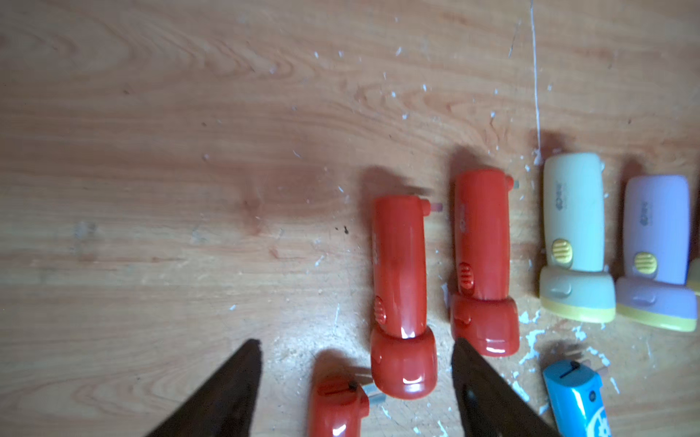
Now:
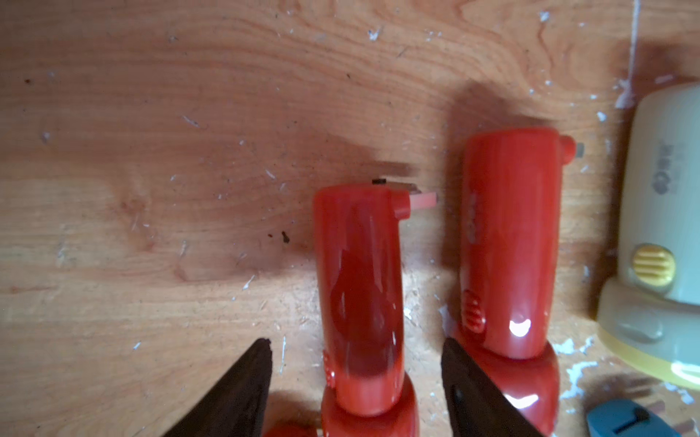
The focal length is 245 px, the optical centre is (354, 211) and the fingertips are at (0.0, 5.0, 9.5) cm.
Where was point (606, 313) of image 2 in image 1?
[543, 286]
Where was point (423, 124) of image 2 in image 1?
[431, 166]
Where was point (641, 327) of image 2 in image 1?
[561, 288]
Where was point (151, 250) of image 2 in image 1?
[258, 234]
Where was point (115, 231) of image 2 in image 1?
[235, 220]
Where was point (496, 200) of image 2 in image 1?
[475, 207]
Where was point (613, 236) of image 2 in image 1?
[542, 240]
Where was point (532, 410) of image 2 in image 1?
[502, 334]
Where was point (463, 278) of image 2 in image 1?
[459, 257]
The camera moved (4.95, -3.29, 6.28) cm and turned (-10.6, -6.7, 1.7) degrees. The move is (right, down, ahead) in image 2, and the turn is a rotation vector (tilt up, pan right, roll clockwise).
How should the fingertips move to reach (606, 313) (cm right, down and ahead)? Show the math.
Match in image 1: (543, 286)
Lens distortion: small
With the camera's turn undone = (543, 286) rotated by (10.6, 6.7, -1.7) degrees = (586, 237)
Shift in y = 237 - 313 = -76 px
Pixels from centre = 237 - 211 = 26 px
Depth = (focal length × move down - pixels from centre × move ahead) / shift = (245 × (-3.29) - 26 × 6.28) / (-76) = (-806.05 - 163.28) / (-76) = -969.33 / (-76) = 12.8 cm
Right of the camera ≈ 13.2 cm
Down from the camera ≈ 5.0 cm
From the fingertips = (right, down, depth) - fingertips = (13.2, 5.0, 12.8) - (0.0, 5.0, 9.5) = (13.2, 0.0, 3.3) cm
Would the fingertips close on that exact spot? no
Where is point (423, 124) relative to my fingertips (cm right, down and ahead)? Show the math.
Match in image 1: (431, 166)
Lens distortion: small
With the camera's turn undone = (431, 166) rotated by (10.6, 6.7, -1.7) degrees = (467, 110)
Shift in x = 467 - 423 = 44 px
Pixels from centre = 467 - 354 = 113 px
Depth = (focal length × move right - pixels from centre × move ahead) / shift = (245 × 4.95 - 113 × 6.28) / 44 = (1212.75 - 709.64) / 44 = 503.11 / 44 = 11.4 cm
Right of the camera ≈ 3.2 cm
Down from the camera ≈ -3.8 cm
From the fingertips = (right, down, depth) - fingertips = (3.2, -3.8, 11.4) - (0.0, 5.0, 9.5) = (3.2, -8.8, 1.9) cm
Would the fingertips close on that exact spot? no
